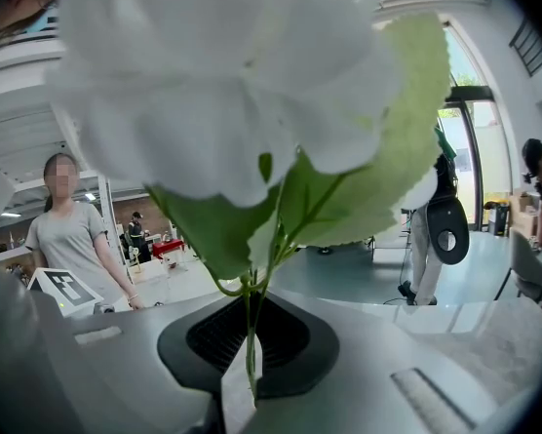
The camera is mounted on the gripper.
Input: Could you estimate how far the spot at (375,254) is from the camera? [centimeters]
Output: 211.9
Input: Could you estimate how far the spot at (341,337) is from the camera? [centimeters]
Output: 31.8
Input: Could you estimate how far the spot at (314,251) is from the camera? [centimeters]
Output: 274.2
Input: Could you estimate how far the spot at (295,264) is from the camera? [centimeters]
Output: 237.4
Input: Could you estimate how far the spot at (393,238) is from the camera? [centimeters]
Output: 198.5
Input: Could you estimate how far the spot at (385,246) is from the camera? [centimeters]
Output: 202.1
